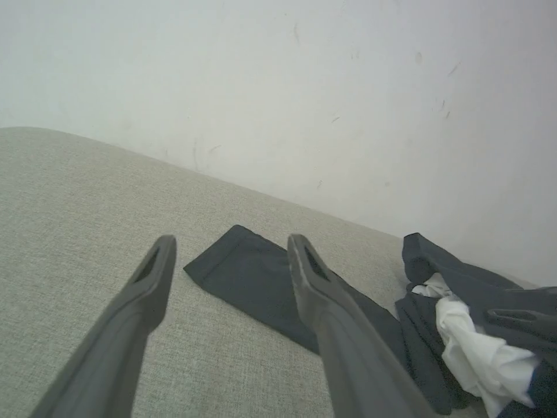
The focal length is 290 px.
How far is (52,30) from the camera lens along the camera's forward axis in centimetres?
43.6

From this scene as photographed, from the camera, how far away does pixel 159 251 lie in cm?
8.8

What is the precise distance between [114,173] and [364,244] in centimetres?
34.4

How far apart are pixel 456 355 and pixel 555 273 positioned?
72.4 centimetres

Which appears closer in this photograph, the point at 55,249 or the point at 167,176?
the point at 55,249

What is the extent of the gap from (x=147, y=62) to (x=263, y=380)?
0.518 m

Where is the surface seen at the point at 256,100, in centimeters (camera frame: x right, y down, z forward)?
(-4.2, -19.7, 51.2)

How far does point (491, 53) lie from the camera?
47.8 centimetres

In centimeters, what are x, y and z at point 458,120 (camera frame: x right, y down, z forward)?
(31.7, -15.7, 53.7)

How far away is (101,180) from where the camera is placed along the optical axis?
1.022 ft

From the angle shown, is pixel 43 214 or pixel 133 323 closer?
pixel 133 323

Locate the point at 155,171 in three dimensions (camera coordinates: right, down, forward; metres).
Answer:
(-0.175, -0.053, 0.386)

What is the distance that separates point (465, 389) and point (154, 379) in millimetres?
227

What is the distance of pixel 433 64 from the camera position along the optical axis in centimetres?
48.7

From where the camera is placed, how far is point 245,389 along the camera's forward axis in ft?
0.611

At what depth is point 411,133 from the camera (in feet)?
1.803

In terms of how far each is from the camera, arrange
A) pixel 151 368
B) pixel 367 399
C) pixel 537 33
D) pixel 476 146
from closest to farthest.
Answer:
pixel 367 399, pixel 151 368, pixel 537 33, pixel 476 146

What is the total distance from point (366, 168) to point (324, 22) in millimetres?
272

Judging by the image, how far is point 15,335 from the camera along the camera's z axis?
0.513 feet

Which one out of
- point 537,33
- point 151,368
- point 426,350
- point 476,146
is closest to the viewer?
point 151,368

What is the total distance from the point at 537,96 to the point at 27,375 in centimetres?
74.9

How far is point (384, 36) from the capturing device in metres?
0.464
